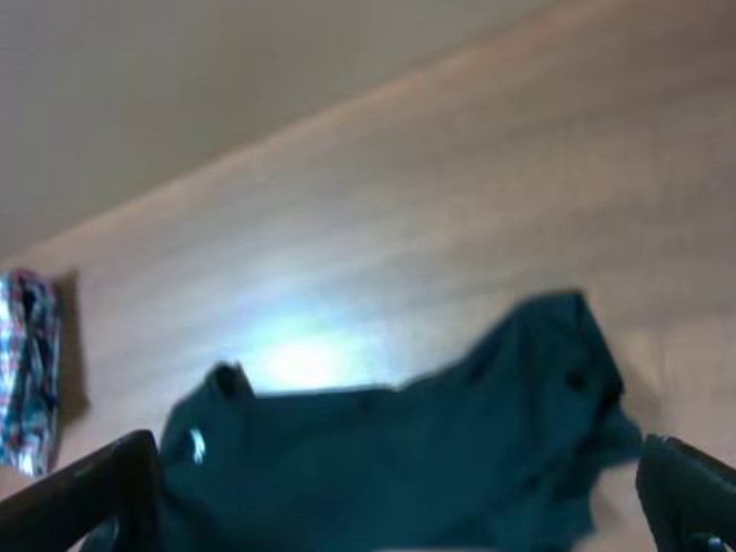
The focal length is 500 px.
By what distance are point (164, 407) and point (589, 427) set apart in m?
0.443

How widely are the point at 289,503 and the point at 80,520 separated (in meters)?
0.398

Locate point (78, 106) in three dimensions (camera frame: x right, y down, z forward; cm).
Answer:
(-26.0, -15.4, 47.1)

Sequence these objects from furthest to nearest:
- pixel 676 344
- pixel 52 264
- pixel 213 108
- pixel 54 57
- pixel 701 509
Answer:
1. pixel 52 264
2. pixel 213 108
3. pixel 54 57
4. pixel 676 344
5. pixel 701 509

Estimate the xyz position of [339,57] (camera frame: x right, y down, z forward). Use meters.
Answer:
(-0.024, -0.198, 0.451)

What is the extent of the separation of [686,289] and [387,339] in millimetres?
240

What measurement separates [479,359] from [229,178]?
352mm

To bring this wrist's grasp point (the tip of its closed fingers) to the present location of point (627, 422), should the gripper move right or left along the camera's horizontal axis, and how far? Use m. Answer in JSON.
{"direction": "right", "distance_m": 0.173}

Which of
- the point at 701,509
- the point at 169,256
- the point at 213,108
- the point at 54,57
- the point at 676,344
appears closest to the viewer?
the point at 701,509

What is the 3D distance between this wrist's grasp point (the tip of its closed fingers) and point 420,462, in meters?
0.324

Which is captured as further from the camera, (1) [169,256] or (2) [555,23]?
(1) [169,256]

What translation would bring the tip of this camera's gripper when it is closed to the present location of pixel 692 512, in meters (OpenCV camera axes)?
(0.044, 0.003, -0.020)

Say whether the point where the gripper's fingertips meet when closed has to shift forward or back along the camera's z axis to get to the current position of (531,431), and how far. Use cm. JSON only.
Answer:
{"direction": "forward", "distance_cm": 25.8}

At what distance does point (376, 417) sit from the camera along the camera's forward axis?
0.431 meters

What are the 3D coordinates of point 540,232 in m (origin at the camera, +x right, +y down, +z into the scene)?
(0.140, -0.035, 0.391)

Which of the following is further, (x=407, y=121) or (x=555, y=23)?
(x=407, y=121)

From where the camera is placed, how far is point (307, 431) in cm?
45.6

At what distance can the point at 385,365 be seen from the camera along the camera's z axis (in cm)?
44.0

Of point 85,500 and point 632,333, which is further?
point 632,333

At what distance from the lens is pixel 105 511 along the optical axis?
0.265ft

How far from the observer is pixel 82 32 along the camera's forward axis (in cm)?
39.0

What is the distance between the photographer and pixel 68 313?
2.235 feet

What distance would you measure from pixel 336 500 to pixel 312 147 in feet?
1.113

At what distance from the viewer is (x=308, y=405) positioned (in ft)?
1.533

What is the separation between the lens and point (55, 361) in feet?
2.179

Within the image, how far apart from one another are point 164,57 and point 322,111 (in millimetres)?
157

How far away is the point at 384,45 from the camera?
1.451ft
